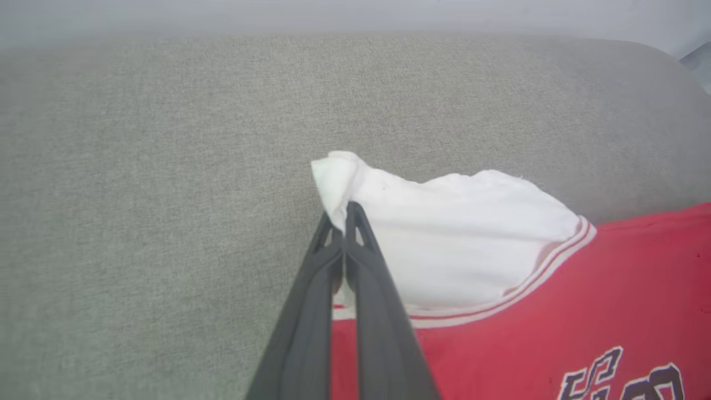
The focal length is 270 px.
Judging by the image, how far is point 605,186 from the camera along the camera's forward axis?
0.869ft

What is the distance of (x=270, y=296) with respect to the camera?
0.577ft

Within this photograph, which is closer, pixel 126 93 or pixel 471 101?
pixel 126 93

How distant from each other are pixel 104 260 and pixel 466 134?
29.8 cm

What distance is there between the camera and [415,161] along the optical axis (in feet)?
0.771

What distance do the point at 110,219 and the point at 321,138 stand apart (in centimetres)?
16.0

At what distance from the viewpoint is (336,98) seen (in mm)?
253

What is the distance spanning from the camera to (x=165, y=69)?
0.241 meters

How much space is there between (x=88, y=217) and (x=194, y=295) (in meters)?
0.093

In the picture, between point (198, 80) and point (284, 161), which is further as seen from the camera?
point (198, 80)

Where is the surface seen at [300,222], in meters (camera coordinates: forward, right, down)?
(0.198, -0.039, 0.023)

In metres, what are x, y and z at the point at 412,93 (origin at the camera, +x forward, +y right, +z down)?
(0.271, 0.058, -0.096)

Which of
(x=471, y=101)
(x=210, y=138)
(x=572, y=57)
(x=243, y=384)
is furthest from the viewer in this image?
(x=572, y=57)

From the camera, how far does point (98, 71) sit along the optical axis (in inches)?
9.05

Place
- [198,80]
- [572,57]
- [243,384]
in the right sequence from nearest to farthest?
1. [243,384]
2. [198,80]
3. [572,57]

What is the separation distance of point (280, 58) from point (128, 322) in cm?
24.7

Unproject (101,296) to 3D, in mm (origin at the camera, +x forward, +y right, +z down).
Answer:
(160, -155, 66)

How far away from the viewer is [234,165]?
0.208 meters

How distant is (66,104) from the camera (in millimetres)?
211

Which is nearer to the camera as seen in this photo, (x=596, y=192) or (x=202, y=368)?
(x=202, y=368)

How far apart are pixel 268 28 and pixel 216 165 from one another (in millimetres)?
293

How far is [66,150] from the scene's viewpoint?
0.194 metres
